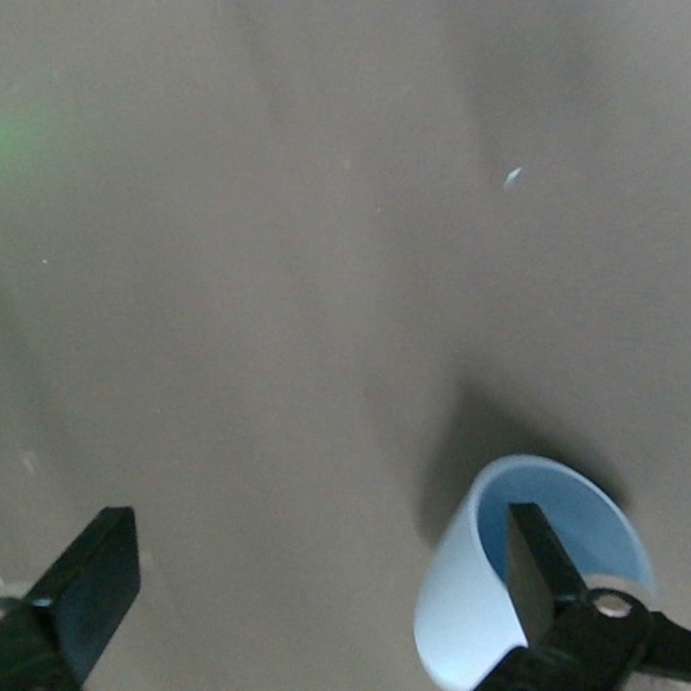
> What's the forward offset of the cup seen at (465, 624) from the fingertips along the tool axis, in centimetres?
5.8
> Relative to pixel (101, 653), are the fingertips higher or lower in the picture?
higher
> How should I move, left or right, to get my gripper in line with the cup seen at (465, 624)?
right
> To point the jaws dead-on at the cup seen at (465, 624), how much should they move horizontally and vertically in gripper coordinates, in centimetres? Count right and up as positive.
4.7, -5.8
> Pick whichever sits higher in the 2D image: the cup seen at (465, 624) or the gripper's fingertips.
the gripper's fingertips
